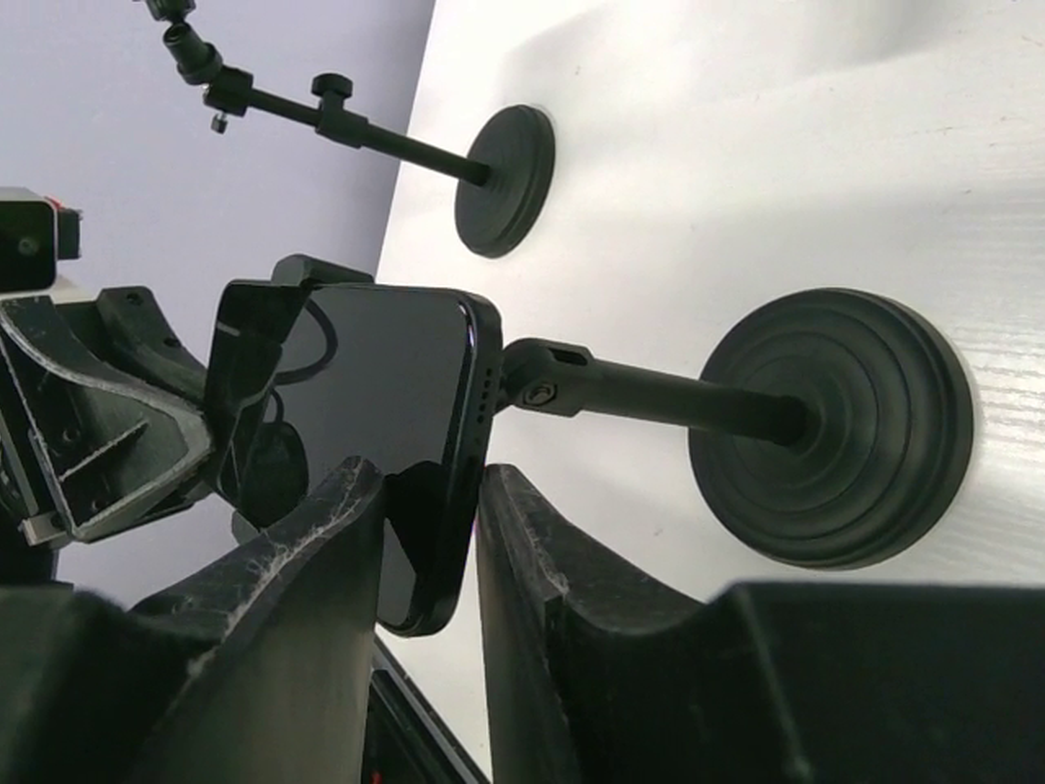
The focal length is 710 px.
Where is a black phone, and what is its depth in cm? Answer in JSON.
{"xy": [353, 371], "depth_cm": 16.5}
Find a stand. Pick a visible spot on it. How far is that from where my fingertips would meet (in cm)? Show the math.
Where the fingertips would meet: at (429, 475), depth ≈ 14.9 cm
Stand: at (502, 175), depth ≈ 50.8 cm
Forward = object depth − fingertip depth = 50.8 − 14.9 = 35.9 cm
Right of the fingertips ≈ 4.6 cm
Down from the fingertips ≈ -17.2 cm
Distance = √(forward² + right² + down²) = √(35.9² + 4.6² + (-17.2)²) = 40.1 cm
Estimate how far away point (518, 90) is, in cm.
54.1
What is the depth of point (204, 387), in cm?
25.4
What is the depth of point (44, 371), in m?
0.263
